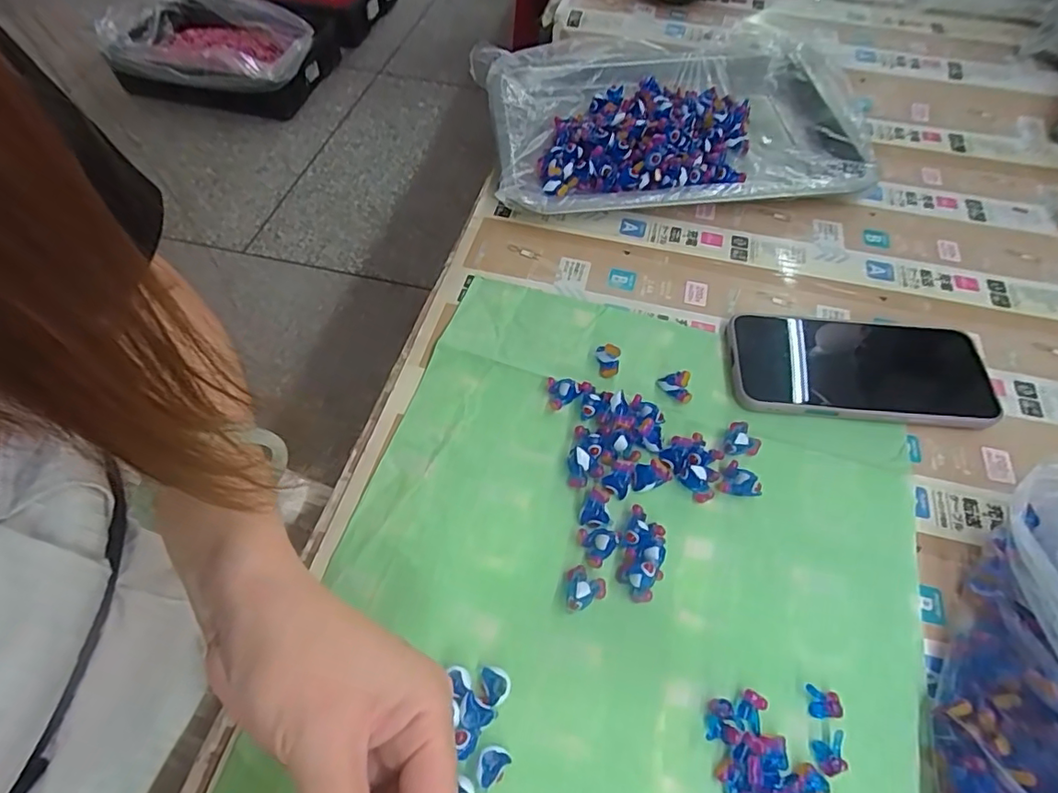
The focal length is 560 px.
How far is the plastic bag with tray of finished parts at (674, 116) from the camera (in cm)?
49.3
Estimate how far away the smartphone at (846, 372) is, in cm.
36.2
